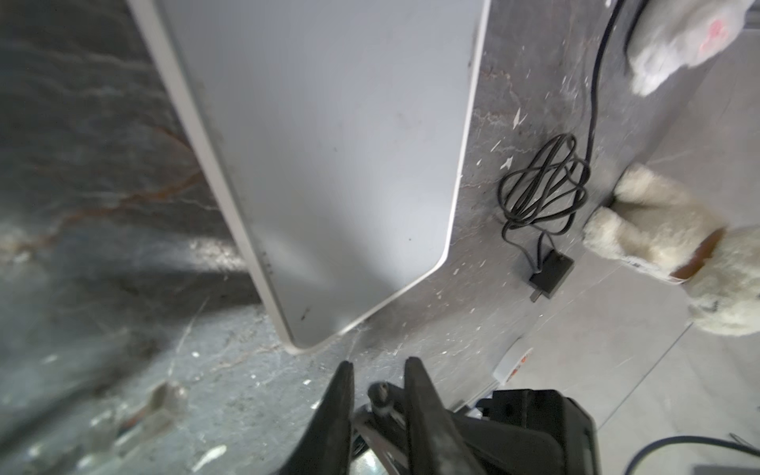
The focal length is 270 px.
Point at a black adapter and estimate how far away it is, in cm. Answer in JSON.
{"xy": [544, 281], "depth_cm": 32.2}
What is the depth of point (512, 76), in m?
0.119
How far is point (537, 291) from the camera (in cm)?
33.1
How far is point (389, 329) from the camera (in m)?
0.163
